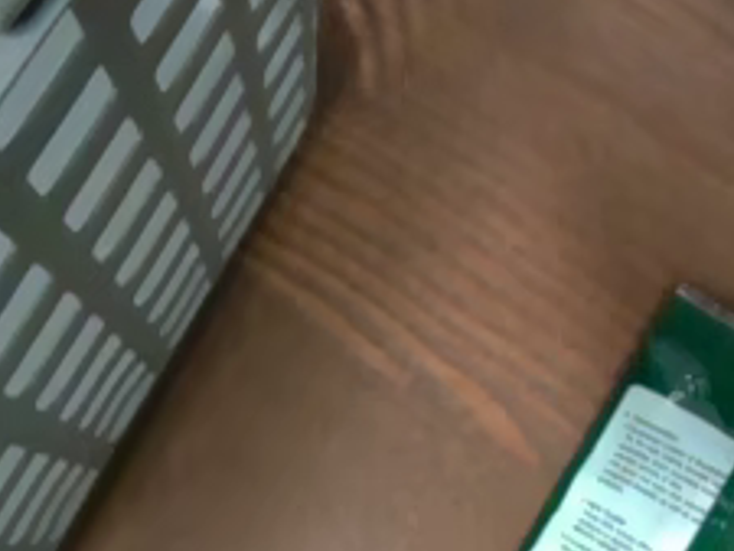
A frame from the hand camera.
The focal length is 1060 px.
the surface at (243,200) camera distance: 369mm
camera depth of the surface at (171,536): 399mm
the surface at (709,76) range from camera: 441mm
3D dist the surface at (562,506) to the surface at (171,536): 145mm
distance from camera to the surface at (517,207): 429mm
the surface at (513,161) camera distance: 434mm
